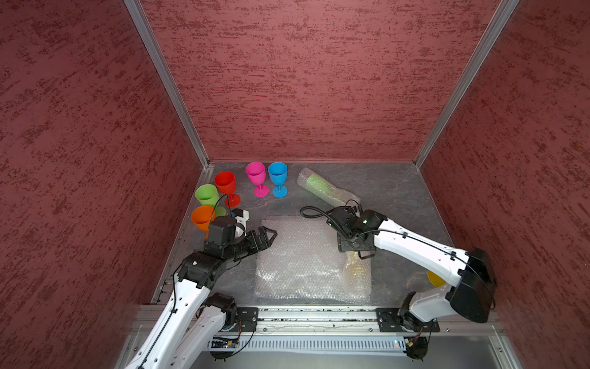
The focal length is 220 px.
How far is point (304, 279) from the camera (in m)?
0.815
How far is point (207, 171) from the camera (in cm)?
122.4
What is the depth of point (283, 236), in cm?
93.0
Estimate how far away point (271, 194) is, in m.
1.093
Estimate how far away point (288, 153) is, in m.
1.225
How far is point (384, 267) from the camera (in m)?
0.873
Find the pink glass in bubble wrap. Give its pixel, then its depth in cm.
(256, 172), 99.1 cm
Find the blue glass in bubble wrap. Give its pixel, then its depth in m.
(278, 171), 0.997 m
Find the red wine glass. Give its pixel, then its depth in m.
(225, 183), 0.926 m
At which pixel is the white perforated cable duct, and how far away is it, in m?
(394, 342), 0.720 m
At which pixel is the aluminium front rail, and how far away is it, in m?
(290, 319), 0.773 m
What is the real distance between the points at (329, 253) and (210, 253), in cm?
48.1
